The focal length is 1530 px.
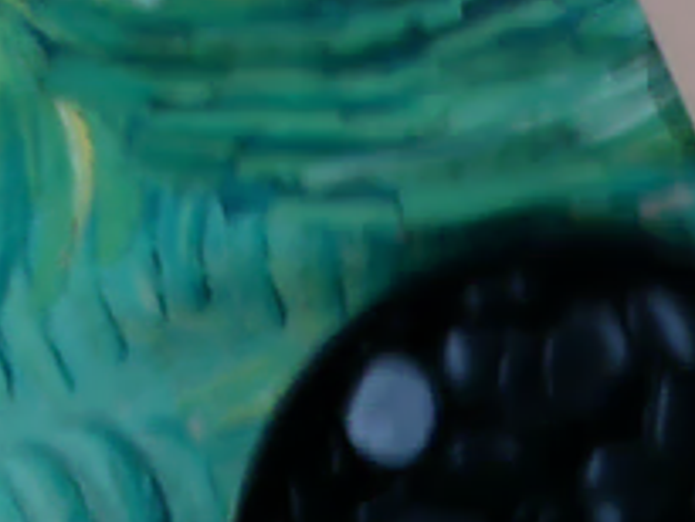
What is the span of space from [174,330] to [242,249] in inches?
0.91

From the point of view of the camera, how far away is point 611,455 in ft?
0.928

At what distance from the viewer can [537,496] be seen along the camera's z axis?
28.7 cm

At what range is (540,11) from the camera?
1.038 feet

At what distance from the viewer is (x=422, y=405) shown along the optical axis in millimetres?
291

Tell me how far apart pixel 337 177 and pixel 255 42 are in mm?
34

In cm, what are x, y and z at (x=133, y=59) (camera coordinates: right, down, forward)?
(-4.6, -4.3, 33.3)

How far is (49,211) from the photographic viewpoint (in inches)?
13.32

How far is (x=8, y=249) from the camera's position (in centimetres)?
34.0

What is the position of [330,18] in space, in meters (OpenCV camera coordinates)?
(-0.004, -0.051, 0.324)

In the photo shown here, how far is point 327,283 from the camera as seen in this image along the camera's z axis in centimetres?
32.6

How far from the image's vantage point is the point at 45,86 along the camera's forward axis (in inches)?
13.28

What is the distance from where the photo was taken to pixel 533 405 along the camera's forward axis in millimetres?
286

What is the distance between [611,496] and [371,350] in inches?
2.07

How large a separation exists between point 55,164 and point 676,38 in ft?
0.445

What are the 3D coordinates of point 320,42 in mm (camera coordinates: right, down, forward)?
(-6, -46, 325)
